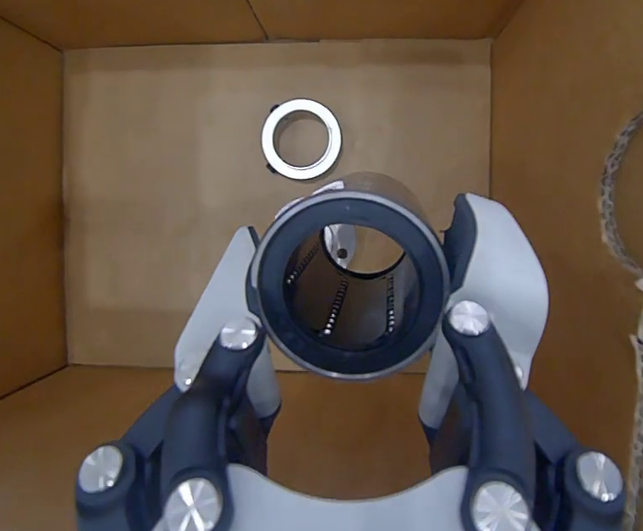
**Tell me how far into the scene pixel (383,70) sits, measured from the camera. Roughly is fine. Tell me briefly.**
25 cm.

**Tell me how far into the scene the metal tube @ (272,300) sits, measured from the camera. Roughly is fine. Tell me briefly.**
10 cm.

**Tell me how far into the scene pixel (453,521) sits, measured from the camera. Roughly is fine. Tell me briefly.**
6 cm.

